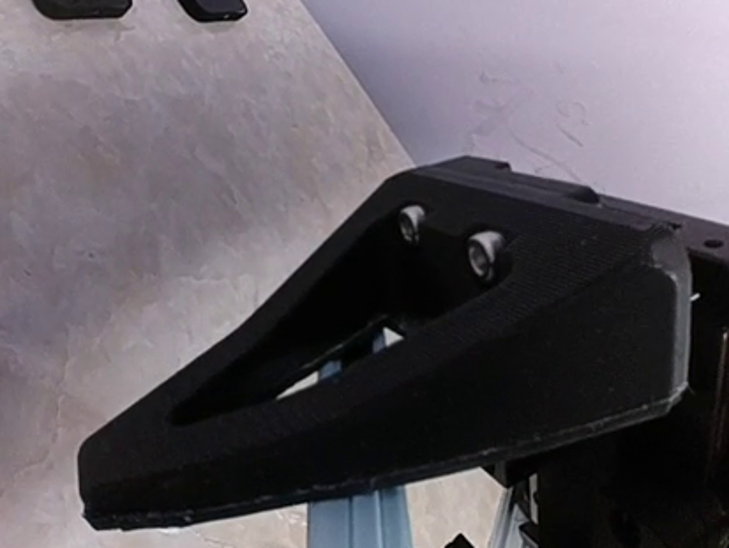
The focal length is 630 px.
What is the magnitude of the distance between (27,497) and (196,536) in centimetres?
7.8

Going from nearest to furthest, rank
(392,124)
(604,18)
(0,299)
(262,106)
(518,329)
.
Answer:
1. (518,329)
2. (0,299)
3. (262,106)
4. (604,18)
5. (392,124)

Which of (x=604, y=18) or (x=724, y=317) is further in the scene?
(x=604, y=18)

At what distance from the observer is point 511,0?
0.634 metres

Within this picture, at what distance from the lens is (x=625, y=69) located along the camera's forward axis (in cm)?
61.8

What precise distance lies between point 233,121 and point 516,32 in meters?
0.381

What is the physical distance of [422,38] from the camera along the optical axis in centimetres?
68.2

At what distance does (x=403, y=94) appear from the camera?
71.5 centimetres

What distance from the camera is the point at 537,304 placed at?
0.068 meters

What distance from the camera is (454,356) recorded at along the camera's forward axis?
6.8 centimetres

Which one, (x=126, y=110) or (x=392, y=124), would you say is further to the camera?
(x=392, y=124)

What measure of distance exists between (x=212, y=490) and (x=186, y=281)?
250 millimetres

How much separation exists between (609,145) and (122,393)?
587mm

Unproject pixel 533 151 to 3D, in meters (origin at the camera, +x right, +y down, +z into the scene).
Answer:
(0.194, -0.139, 0.687)

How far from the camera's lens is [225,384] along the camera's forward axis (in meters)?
0.089

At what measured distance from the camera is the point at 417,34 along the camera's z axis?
2.240 feet

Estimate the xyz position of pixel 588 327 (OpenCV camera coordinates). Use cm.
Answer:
(2.5, 0.6, 6.7)

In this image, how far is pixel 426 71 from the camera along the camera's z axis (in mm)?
696

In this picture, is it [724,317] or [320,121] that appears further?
[320,121]

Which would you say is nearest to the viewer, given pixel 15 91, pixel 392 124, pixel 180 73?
pixel 15 91

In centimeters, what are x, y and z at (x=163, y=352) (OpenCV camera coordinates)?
(-9.3, 3.7, 27.9)

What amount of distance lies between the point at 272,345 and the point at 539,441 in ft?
0.138

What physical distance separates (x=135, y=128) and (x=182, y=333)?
126 millimetres
